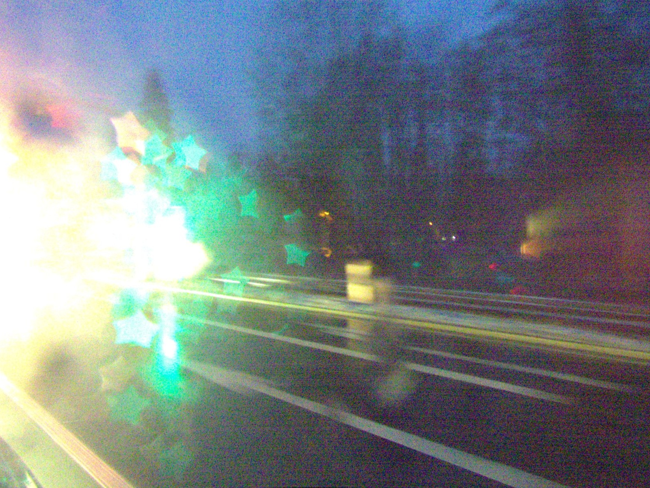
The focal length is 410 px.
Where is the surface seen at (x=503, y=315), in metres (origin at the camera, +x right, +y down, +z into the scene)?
(4.12, 1.61, 9.46)

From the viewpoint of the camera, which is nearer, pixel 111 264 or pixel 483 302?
pixel 483 302

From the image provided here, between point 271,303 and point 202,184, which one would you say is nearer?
point 271,303

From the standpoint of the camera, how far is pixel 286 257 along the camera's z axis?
1145 inches

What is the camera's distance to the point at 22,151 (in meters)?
74.0

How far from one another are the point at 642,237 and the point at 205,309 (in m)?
19.5

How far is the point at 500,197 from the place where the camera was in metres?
22.6

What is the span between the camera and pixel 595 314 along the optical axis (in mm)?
9599

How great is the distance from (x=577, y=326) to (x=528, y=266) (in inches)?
1789

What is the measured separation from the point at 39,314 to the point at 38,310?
1030mm

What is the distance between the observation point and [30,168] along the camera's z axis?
2984 inches

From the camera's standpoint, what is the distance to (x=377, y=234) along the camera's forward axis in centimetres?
4291

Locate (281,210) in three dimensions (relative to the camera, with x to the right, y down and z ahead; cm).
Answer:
(-310, -234, 2875)

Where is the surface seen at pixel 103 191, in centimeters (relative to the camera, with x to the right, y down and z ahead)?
(-3994, -915, 7218)

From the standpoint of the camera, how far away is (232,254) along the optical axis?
30919mm

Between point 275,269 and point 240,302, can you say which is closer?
point 240,302

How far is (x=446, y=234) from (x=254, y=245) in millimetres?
30480

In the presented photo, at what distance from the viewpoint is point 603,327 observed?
818cm

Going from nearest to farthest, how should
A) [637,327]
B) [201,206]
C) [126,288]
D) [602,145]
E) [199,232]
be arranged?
[637,327] < [126,288] < [602,145] < [199,232] < [201,206]

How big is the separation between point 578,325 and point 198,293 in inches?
390

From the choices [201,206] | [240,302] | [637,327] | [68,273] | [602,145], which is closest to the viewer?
[637,327]

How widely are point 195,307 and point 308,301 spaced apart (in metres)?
6.70

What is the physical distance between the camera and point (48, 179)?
78069mm
